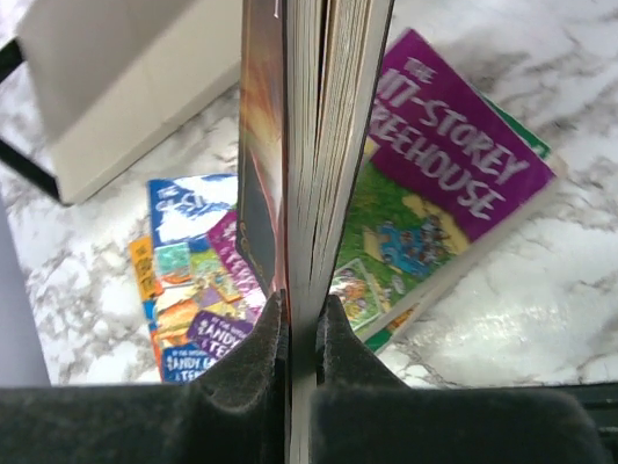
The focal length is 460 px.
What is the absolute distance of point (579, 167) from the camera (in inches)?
10.39

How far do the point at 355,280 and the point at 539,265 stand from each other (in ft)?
0.394

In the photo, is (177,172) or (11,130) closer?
(177,172)

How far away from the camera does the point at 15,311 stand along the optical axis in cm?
78.3

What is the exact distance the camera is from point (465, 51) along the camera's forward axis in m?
0.297

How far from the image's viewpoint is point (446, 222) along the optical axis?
9.75 inches

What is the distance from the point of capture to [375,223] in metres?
0.272

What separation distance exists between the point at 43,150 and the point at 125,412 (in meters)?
0.750

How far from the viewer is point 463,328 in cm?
31.9

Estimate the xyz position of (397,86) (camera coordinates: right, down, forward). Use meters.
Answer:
(0.053, -0.086, 0.270)

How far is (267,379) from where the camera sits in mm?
80

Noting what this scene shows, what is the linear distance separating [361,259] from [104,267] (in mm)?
448

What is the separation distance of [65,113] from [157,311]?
295mm

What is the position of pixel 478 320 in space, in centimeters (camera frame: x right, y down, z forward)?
(11.9, 6.2, 31.1)

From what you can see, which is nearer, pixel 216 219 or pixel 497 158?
pixel 497 158

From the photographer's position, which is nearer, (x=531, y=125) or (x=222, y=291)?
(x=531, y=125)

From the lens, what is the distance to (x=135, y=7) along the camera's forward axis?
46.2 centimetres

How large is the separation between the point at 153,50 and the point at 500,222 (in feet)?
1.230

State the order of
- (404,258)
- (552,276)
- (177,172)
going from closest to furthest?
(404,258) < (552,276) < (177,172)

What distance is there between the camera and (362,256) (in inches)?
10.81

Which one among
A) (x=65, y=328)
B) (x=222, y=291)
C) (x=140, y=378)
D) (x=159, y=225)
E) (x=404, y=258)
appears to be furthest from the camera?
(x=65, y=328)

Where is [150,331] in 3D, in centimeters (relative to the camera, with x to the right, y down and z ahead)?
(-18.2, 11.4, 52.5)

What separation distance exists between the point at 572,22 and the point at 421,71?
0.093m
